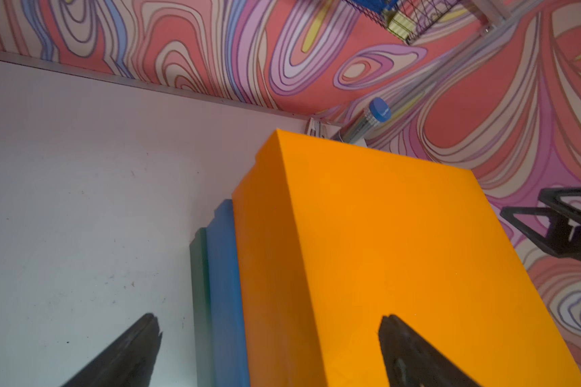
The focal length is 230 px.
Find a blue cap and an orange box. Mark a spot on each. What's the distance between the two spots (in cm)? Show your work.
Blue cap: at (378, 107), depth ≈ 59.7 cm
Orange box: at (370, 233), depth ≈ 17.9 cm
Offset across the image ≈ 33.2 cm
Depth offset = 59.7 − 17.9 = 41.8 cm
Straight-line distance = √(offset across the image² + depth offset²) = √(33.2² + 41.8²) = 53.4 cm
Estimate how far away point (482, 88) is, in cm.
64.1
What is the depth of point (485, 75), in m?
0.63
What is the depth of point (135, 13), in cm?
43.2
